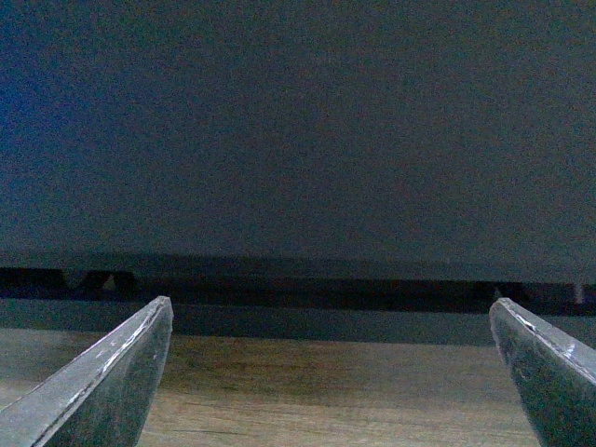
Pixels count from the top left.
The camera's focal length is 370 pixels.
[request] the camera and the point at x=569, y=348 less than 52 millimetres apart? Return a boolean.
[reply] False
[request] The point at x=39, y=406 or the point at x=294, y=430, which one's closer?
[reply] The point at x=39, y=406
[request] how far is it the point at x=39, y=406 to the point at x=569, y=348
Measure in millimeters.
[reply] About 102 millimetres
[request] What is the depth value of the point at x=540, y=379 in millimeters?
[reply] About 83 millimetres
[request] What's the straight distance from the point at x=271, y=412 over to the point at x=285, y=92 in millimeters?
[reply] About 388 millimetres
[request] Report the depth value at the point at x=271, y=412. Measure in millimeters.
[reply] About 461 millimetres
